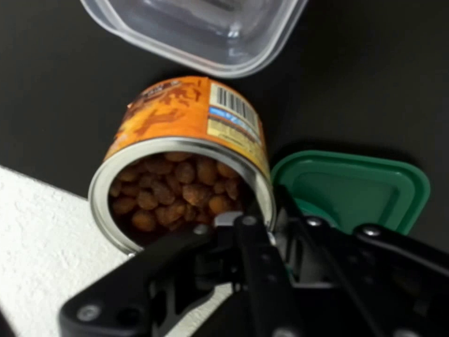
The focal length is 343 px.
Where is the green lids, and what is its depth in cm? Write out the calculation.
Location: (352, 187)
Opposite edges: (278, 183), (425, 204)
Span in pixels = √((425 - 278)² + (204 - 183)²) = 148 px
Actual span ≈ 8.5 cm
Distance from the camera = focal length · actual span / span in pixels = 343 · 8.5 / 148 = 19.7 cm
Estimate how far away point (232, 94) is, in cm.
17.6
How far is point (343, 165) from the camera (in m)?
0.20
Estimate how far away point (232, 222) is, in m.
0.14
